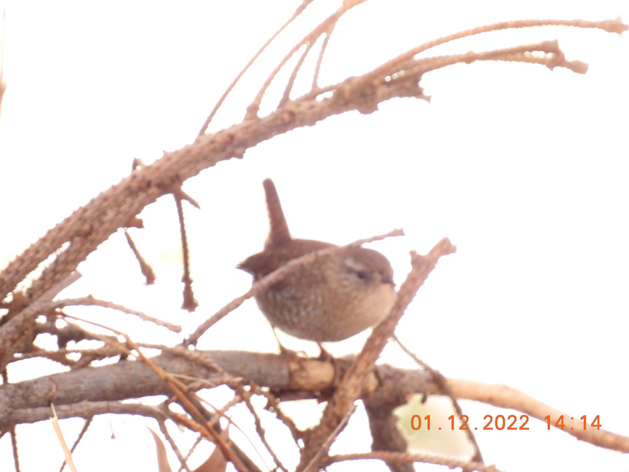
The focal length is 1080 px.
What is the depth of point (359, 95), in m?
0.354
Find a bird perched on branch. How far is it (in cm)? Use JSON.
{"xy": [320, 283], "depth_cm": 56.1}
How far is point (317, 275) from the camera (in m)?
0.563
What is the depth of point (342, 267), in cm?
57.5
